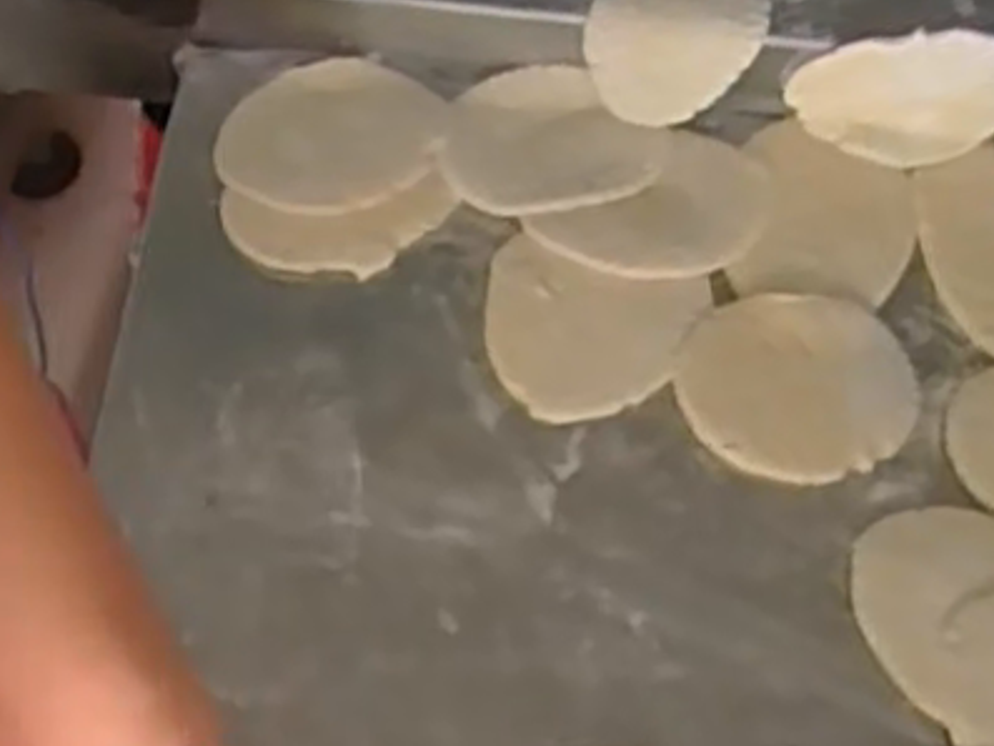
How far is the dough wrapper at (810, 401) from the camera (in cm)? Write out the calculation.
Endpoints: (672, 391), (921, 391)
Physical size ≈ 9.8 cm
Apparent size = 921 - 672 = 249 px
Focal length ≈ 1570 px
Depth = focal length × physical size / apparent size = 1570 × 9.8 / 249 = 61.8 cm
